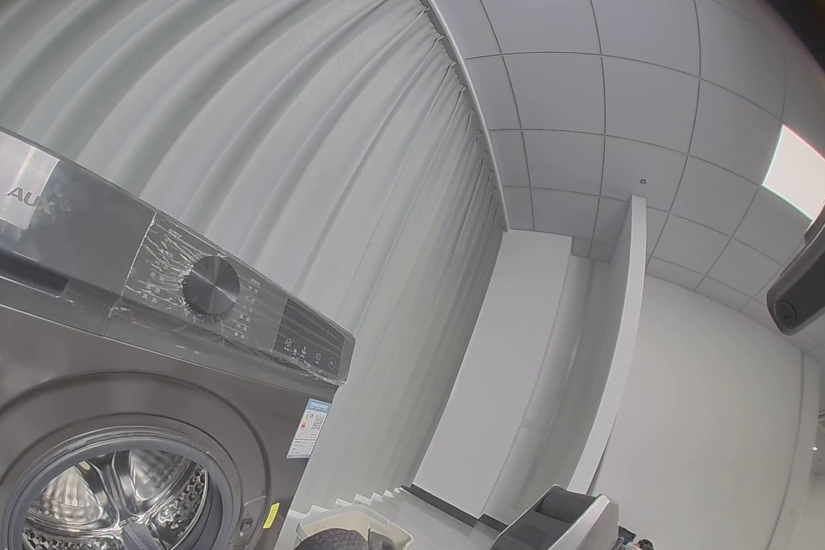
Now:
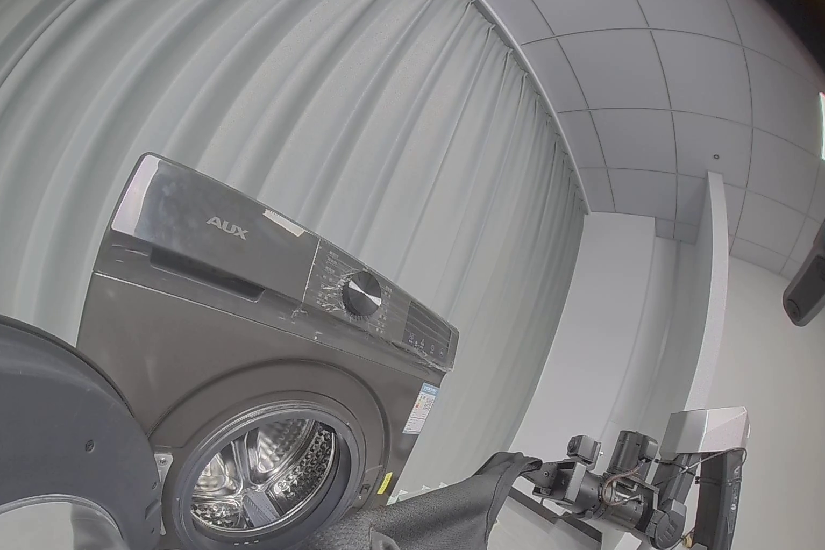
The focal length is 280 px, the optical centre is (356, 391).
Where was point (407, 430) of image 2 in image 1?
[292, 455]
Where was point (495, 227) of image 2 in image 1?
[411, 236]
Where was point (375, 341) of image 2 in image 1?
[235, 348]
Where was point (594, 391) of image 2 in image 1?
[506, 399]
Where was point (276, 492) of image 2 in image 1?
[160, 523]
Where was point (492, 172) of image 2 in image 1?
[413, 181]
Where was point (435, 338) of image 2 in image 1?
[322, 346]
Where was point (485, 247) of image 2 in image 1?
[400, 255]
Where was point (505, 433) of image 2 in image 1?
[416, 447]
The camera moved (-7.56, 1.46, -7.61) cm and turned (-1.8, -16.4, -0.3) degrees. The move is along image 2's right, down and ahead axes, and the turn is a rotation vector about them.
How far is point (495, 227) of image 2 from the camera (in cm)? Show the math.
Same point in image 1: (411, 236)
Lens distortion: too large to triangulate
Depth by eye ≈ 128.3 cm
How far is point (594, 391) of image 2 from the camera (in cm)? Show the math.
Same point in image 1: (506, 399)
Lens distortion: too large to triangulate
Depth by eye ≈ 199.8 cm
